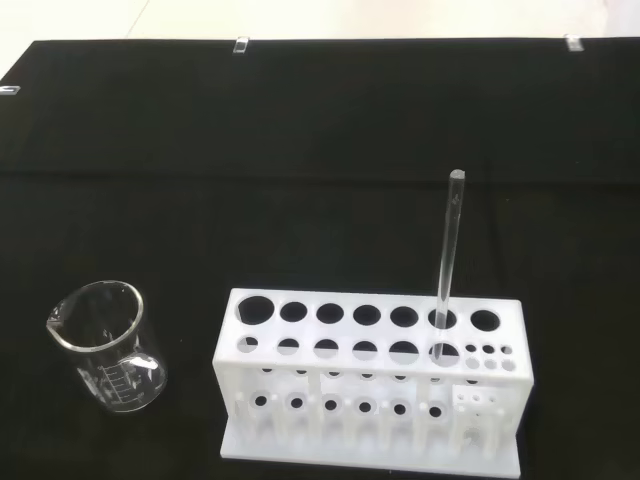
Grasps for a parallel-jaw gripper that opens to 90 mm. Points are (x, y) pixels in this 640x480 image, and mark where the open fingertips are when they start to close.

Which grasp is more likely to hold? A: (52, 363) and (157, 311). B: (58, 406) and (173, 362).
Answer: A

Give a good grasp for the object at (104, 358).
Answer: [[49, 361], [158, 307]]

